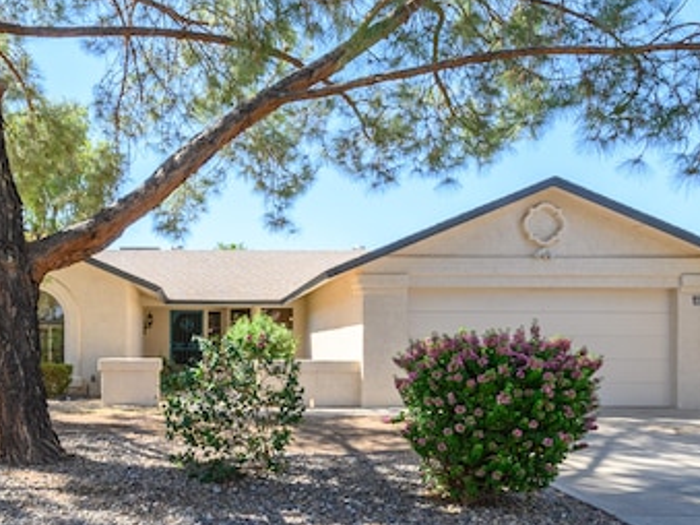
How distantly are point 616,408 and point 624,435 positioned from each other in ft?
13.1

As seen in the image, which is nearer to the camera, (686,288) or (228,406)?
(228,406)

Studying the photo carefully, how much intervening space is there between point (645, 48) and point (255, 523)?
5943 millimetres

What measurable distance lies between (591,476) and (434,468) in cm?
278

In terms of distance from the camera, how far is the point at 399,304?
16.5m

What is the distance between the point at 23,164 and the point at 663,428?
10984 mm

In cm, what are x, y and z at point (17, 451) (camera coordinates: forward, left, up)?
(891, 354, -202)

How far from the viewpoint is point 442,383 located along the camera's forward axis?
284 inches

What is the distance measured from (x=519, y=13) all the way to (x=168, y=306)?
19.2 m

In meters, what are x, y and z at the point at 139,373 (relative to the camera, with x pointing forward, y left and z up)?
(17.61, 4.42, -2.34)

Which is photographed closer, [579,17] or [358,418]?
[579,17]

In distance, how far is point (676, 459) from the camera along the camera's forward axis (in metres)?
10.6

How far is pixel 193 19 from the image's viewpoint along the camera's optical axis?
10494 millimetres

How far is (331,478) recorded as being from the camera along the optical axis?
8.77 m

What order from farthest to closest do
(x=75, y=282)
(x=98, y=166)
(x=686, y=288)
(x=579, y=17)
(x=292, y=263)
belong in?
(x=292, y=263) > (x=75, y=282) > (x=686, y=288) > (x=98, y=166) > (x=579, y=17)

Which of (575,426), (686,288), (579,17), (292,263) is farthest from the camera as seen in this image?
(292,263)

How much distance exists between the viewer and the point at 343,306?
62.5 ft

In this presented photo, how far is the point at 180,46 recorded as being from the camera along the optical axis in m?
11.5

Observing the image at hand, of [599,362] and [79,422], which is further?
[79,422]

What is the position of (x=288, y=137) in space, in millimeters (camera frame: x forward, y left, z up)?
(11954, 865, 1749)

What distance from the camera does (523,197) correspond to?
16649 millimetres

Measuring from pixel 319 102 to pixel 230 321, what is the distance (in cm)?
1593

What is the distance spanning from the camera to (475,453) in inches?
274
